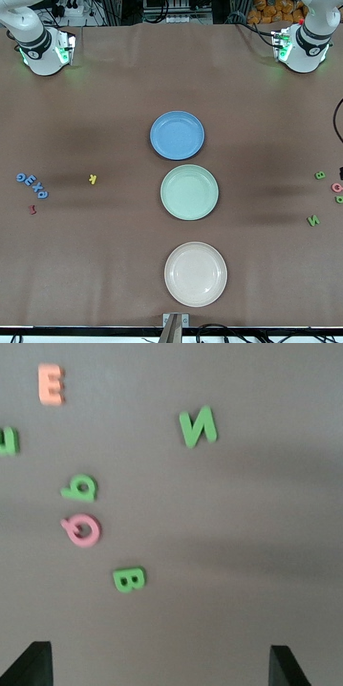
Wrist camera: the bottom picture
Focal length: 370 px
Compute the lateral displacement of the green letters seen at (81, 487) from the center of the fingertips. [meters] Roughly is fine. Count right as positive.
-0.09
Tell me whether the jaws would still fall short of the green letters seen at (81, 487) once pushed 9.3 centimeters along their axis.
yep
